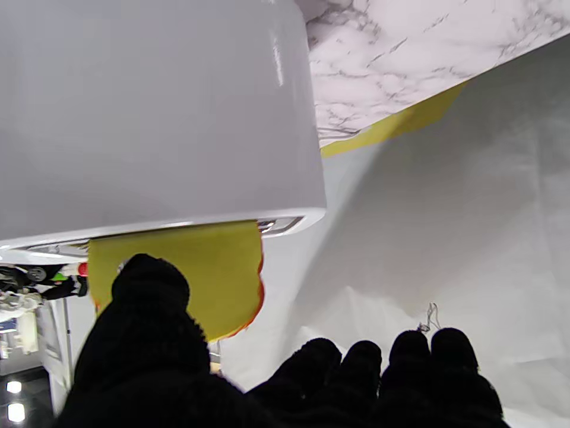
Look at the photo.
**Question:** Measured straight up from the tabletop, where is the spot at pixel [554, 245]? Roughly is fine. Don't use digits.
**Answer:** twenty-three centimetres

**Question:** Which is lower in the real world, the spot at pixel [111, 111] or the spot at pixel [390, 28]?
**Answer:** the spot at pixel [390, 28]

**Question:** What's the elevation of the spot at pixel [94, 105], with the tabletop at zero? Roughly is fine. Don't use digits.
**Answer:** ten centimetres

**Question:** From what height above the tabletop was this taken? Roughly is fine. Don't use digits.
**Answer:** twenty centimetres

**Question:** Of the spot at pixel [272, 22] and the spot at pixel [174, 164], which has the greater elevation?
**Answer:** the spot at pixel [174, 164]

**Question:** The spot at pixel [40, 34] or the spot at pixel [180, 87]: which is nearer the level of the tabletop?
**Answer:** the spot at pixel [40, 34]

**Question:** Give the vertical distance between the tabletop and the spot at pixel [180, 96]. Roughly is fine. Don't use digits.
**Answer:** nine centimetres

